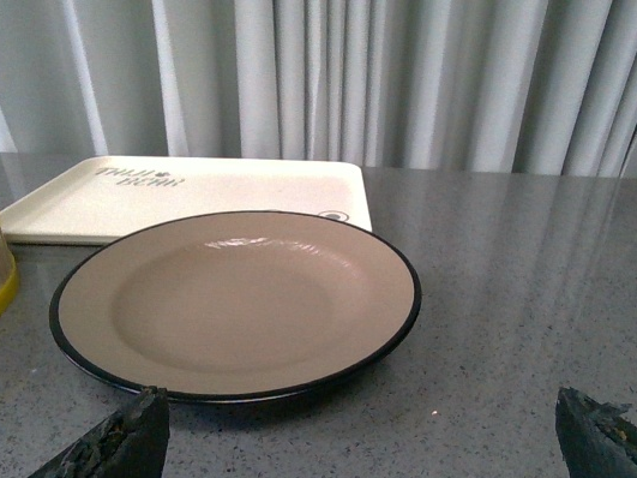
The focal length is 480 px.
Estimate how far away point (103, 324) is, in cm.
28.3
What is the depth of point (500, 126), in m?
0.674
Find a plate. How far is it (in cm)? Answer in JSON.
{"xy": [229, 306], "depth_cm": 34.5}
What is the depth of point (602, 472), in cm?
8.5
